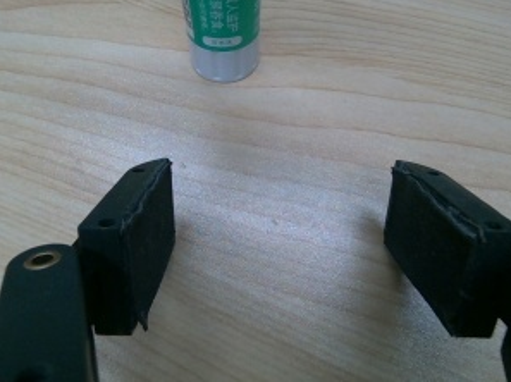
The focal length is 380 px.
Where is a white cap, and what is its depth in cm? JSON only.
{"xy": [222, 67], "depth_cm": 12.7}
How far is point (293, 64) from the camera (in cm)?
13.8
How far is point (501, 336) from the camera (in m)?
0.088
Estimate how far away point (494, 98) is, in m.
0.131
